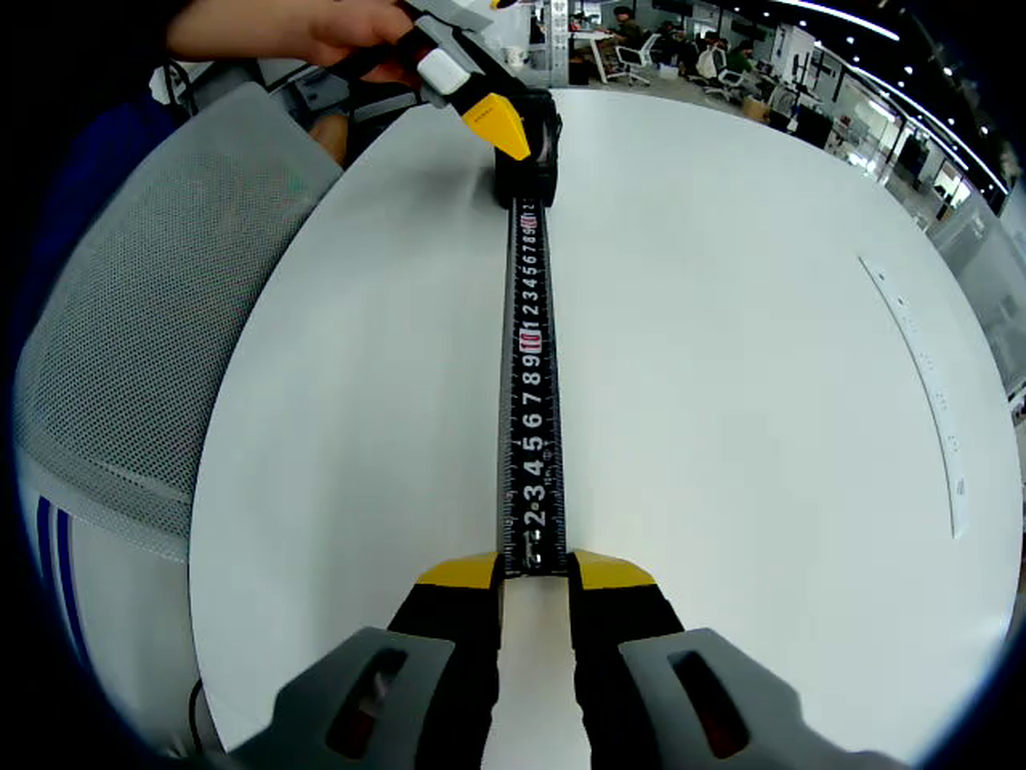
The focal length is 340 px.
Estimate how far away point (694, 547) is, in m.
0.121
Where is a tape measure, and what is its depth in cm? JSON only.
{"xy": [533, 517], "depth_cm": 11.7}
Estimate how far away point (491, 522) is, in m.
0.132
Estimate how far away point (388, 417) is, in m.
0.155
